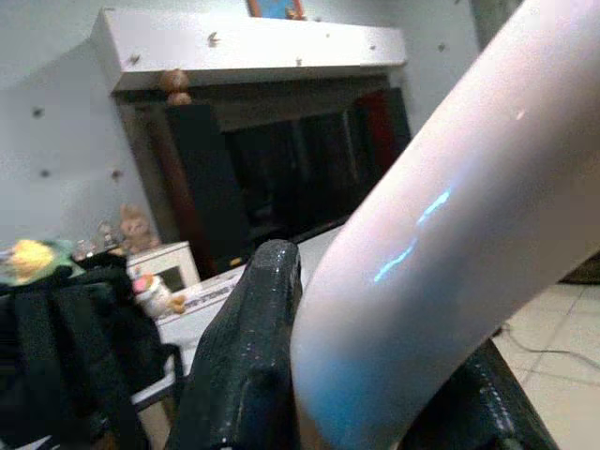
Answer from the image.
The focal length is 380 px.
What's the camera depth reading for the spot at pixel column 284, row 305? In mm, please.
68mm.
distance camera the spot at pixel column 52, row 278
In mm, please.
622mm.
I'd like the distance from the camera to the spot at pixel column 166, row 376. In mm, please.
764mm.
